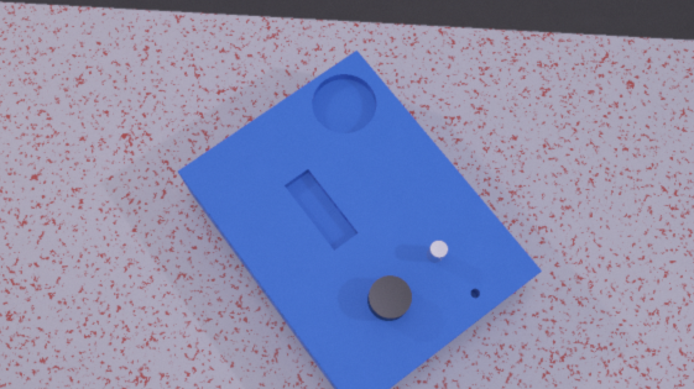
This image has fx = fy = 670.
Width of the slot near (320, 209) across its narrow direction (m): 0.02
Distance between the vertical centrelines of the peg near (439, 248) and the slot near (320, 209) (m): 0.08
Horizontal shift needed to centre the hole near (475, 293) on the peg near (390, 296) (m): 0.05
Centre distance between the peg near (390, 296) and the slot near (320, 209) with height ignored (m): 0.07
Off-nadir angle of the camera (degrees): 18
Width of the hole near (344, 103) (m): 0.04
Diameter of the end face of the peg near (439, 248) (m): 0.01
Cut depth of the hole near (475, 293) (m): 0.01
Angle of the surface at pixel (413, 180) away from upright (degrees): 90
